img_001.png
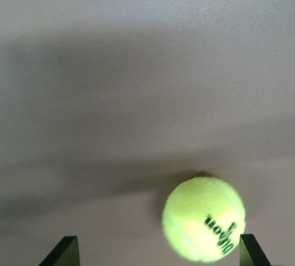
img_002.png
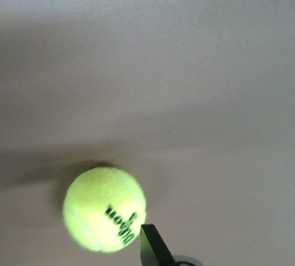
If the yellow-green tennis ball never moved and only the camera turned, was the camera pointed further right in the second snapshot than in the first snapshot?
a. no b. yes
b. yes
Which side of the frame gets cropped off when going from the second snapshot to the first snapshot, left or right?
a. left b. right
b. right
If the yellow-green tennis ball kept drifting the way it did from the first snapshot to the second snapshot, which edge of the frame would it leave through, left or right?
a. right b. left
b. left
